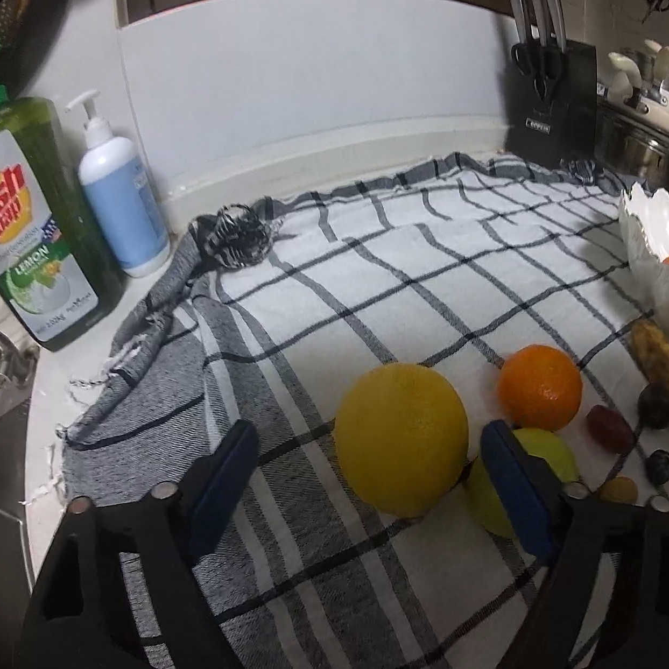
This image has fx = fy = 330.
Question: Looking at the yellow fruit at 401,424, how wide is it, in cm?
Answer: 5.4 centimeters

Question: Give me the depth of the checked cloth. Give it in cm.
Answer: 24.7 centimeters

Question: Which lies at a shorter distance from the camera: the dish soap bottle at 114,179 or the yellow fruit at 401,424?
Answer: The yellow fruit

